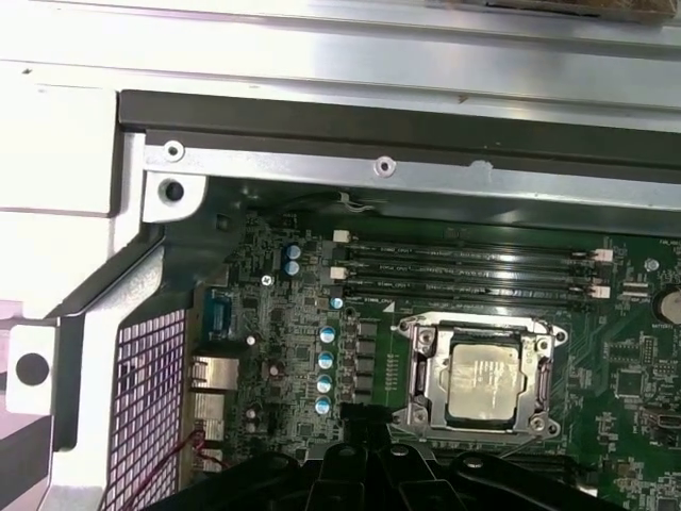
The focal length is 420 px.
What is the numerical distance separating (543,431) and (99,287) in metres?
0.251

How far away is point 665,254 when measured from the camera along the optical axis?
254mm

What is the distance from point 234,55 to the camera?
10.76 inches

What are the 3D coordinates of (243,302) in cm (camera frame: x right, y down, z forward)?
(-5.8, 2.5, 25.2)

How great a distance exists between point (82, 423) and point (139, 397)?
5.5 cm

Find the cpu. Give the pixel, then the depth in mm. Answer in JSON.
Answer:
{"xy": [487, 381], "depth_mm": 245}

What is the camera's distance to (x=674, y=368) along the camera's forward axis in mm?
255

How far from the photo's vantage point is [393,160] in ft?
0.331

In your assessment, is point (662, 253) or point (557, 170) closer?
point (557, 170)

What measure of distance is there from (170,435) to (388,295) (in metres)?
0.138

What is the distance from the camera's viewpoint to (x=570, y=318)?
0.834 feet

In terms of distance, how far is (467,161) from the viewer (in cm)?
10.1

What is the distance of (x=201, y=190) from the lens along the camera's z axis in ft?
0.335

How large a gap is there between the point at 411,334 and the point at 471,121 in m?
0.170

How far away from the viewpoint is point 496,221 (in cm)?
24.7

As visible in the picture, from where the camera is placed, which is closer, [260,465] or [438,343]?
[260,465]

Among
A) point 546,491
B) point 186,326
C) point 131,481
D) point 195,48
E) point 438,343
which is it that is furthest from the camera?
point 195,48

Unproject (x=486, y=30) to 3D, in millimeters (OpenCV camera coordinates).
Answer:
(97, -152, 276)
